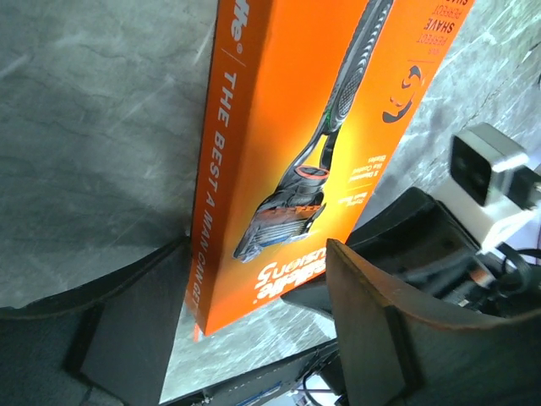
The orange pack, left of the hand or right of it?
My answer: right.
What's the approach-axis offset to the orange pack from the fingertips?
Roughly 1.4 cm.
